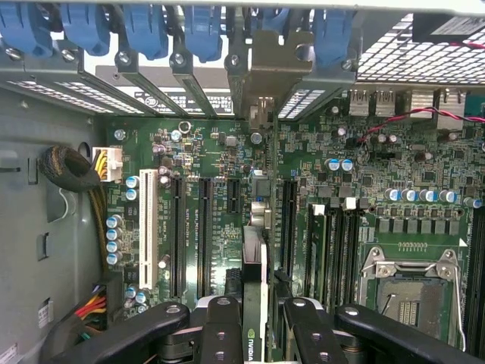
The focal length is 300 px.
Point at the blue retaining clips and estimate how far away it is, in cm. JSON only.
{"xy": [143, 29], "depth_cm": 9.4}
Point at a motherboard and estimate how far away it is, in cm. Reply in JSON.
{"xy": [190, 143], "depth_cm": 22.0}
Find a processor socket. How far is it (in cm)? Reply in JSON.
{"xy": [412, 288], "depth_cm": 22.5}
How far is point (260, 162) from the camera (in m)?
0.22
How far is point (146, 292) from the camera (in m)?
0.22
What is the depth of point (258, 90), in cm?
12.4
